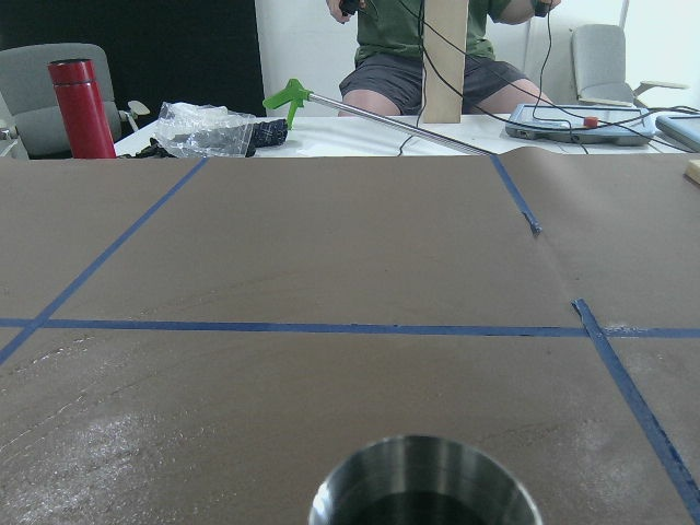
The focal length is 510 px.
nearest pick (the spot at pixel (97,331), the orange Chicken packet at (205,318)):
not in view
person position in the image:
(393,31)
